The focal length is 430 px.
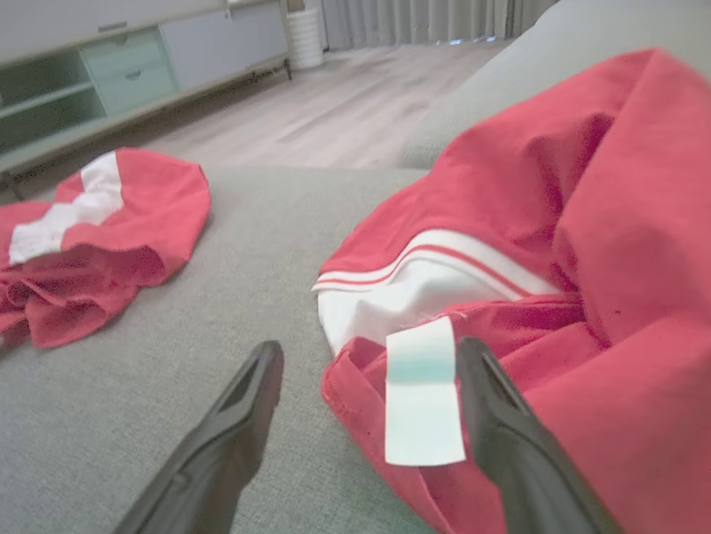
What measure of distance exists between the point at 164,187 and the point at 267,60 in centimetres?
278.5

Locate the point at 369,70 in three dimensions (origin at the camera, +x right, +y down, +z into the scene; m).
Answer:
(0.096, -1.273, 2.981)

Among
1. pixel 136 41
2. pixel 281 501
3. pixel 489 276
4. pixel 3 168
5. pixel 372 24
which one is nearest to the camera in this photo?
pixel 281 501

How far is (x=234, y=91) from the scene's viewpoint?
309.4 centimetres

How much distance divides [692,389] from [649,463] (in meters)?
0.022

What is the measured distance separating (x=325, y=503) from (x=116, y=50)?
8.054 feet

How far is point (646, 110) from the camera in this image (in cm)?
16.8

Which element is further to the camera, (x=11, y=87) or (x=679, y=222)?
(x=11, y=87)

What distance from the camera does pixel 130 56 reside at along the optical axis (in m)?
2.143

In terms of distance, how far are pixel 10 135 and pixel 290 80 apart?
178.2cm

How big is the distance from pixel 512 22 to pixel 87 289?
368.3cm

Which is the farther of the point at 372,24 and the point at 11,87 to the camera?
the point at 372,24

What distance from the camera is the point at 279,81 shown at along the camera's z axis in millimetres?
3139

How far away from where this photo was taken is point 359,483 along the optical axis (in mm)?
158

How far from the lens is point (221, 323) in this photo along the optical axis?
256 mm

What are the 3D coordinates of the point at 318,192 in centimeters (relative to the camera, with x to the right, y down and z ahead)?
(-3.4, -6.7, 40.5)

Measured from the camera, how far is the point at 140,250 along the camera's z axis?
294mm

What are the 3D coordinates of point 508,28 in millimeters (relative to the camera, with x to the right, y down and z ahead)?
(1099, -1704, 3268)

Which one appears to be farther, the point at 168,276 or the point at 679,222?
the point at 168,276

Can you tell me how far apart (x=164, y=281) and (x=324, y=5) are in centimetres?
421.4

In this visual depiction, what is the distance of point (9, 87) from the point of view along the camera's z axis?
6.013 feet

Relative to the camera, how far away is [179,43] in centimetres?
232.3

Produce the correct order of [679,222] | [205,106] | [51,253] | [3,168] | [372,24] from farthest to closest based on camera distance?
[372,24]
[205,106]
[3,168]
[51,253]
[679,222]
